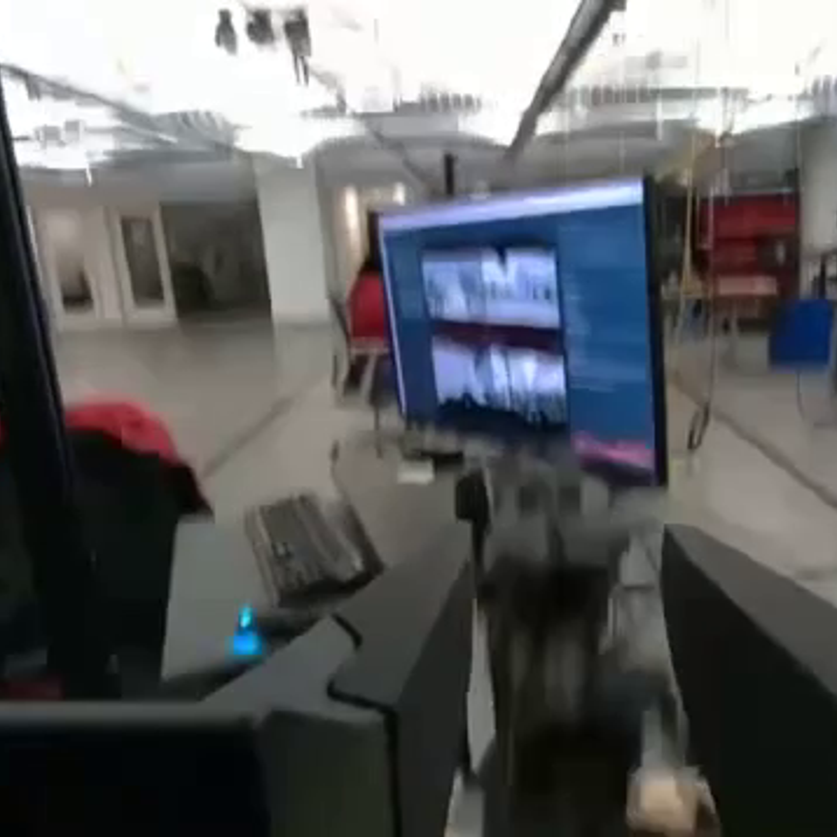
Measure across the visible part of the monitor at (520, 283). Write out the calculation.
True size ~ 39.2 cm
Edges: (513, 194), (534, 441)
Size in pixels = sqrt((534 - 513)**2 + (441 - 194)**2) = 248 px
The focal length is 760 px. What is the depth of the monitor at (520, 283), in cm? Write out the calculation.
Depth = focal length * true size / size in pixels = 760 * 39.2 / 248 = 120.1 cm
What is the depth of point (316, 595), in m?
1.209
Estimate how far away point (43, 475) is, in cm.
58.1
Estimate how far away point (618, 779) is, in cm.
33.0
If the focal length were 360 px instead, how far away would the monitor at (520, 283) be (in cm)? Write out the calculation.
Depth = focal length * true size / size in pixels = 360 * 39.2 / 248 = 56.9 cm
